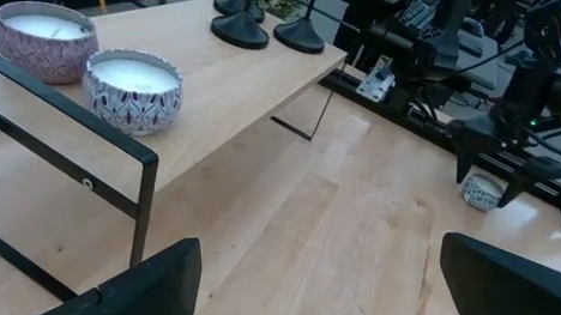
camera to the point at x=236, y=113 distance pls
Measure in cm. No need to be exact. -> 32 centimetres.
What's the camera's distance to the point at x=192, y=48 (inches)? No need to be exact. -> 15 inches or so.
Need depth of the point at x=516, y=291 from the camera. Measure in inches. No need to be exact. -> 3 inches.
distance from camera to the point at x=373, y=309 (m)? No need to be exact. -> About 0.39 metres.
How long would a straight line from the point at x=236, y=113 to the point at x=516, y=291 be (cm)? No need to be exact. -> Looks like 27 centimetres.
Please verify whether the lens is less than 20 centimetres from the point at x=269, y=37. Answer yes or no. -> no
